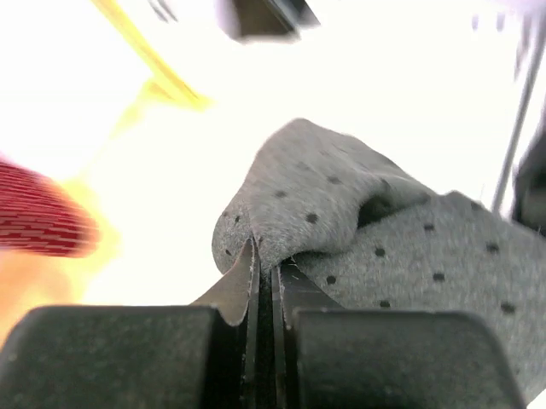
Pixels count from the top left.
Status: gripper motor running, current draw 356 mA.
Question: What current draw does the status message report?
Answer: 356 mA

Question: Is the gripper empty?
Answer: No, it isn't.

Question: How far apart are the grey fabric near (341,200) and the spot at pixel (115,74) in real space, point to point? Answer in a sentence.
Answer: Between the grey fabric near (341,200) and the spot at pixel (115,74), the distance is 70.9 centimetres.

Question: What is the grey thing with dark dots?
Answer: A piece of fabric.

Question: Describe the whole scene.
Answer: A dark gripper at the bottom of the view is pinching a grey cloth with dark spots. Behind it is a very bright, washed-out white background. A blurry red striped item and some yellow and orange areas are on the left, with dark blurry shapes at the top and right.

